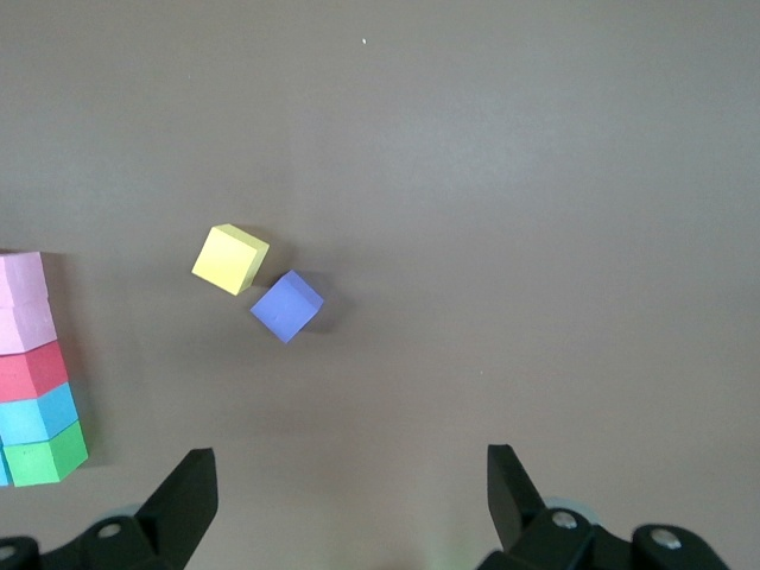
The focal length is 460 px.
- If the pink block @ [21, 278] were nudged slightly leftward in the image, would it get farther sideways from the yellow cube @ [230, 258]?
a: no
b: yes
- b
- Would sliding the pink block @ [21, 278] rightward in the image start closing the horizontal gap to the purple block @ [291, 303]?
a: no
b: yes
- b
